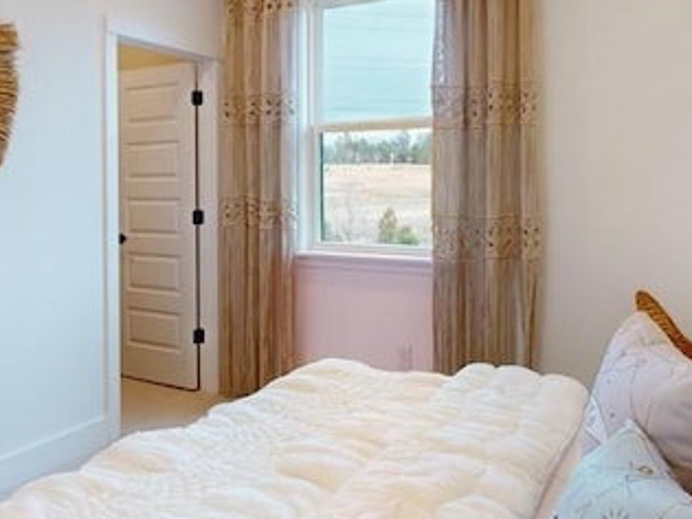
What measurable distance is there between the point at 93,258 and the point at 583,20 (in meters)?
2.75

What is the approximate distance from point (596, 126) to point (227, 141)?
7.27 feet

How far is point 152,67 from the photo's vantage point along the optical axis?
4236 millimetres

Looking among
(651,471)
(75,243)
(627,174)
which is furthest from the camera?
(75,243)

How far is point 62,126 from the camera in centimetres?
323

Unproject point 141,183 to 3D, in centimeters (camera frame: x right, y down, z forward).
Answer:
(-134, -53, 440)

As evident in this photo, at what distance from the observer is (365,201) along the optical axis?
367 cm

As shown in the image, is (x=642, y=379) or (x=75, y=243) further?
(x=75, y=243)

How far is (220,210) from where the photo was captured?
3.98 metres

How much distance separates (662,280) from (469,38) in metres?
1.49

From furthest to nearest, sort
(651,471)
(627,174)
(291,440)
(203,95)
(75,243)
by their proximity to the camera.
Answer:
(203,95) → (75,243) → (627,174) → (291,440) → (651,471)

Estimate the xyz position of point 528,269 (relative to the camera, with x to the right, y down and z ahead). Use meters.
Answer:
(0.89, 0.04, 2.93)

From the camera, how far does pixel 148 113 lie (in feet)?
14.0

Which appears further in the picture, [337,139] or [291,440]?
[337,139]

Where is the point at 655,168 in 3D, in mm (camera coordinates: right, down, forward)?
(1416, -414, 2634)

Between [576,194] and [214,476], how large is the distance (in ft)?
6.77

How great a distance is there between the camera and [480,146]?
2998 millimetres

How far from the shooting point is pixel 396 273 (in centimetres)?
346

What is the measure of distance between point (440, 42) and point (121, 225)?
2633 millimetres

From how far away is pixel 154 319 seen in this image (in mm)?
4487

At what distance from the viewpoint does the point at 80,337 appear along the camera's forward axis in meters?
3.46

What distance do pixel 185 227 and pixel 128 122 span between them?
0.86 meters

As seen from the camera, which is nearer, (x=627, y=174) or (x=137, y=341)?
(x=627, y=174)
